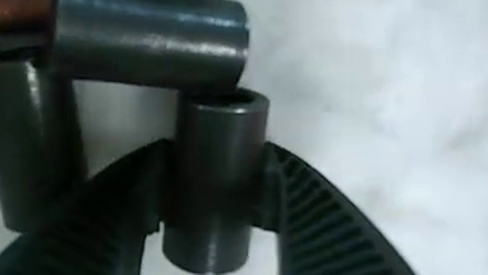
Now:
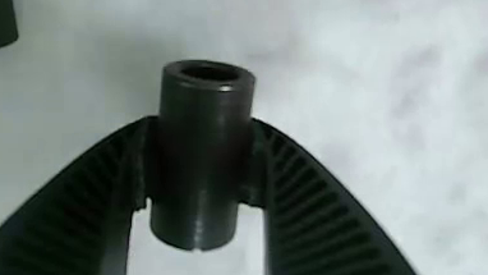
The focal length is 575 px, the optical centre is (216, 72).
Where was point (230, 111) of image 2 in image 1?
moved
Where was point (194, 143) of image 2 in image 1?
moved
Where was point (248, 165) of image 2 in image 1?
moved
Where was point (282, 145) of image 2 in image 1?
on the gripper
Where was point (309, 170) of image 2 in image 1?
on the gripper
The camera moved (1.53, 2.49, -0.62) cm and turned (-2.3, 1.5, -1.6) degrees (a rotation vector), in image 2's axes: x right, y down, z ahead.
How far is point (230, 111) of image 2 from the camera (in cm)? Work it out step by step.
Match in image 1: it moved, so can't triangulate
Depth ≈ 12.1 cm
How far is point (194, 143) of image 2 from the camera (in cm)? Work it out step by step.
Match in image 1: it moved, so can't triangulate
Depth ≈ 12.2 cm
